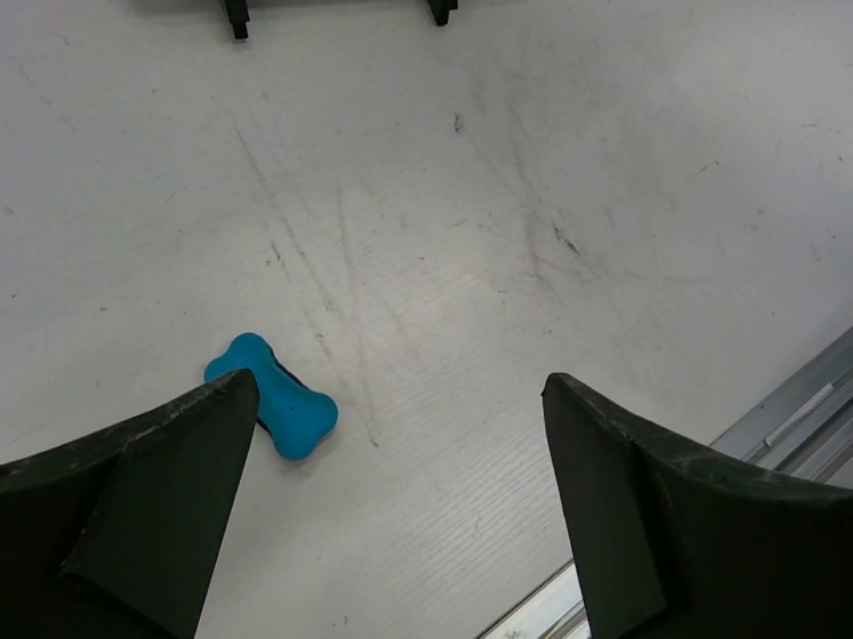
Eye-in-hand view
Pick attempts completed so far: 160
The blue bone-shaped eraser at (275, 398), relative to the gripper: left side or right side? Left.
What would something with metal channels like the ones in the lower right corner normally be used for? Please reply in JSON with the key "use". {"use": "guiding sliding parts or framing an edge"}
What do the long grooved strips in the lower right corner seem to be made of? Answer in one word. Metal
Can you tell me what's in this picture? A blue bone-shaped object lies on a scuffed, pale surface between two dark gripper fingers, with metal channels at the lower right.
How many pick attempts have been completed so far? 160 pick attempts
